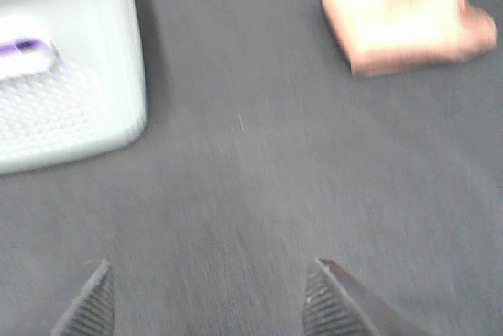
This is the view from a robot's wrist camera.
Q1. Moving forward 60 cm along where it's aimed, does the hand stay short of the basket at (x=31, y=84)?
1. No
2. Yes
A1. 1.

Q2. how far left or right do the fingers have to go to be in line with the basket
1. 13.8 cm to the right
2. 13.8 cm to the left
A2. 2.

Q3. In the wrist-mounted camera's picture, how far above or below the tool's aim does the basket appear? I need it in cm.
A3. 1.0 cm up

